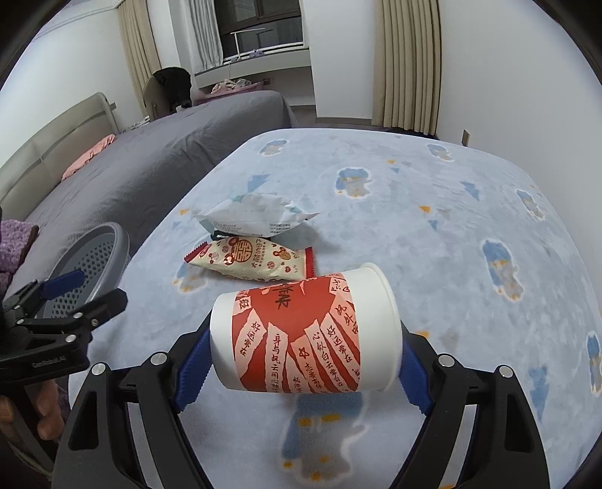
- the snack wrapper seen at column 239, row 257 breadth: 1.5 in
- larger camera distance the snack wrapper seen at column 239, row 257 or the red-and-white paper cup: the snack wrapper
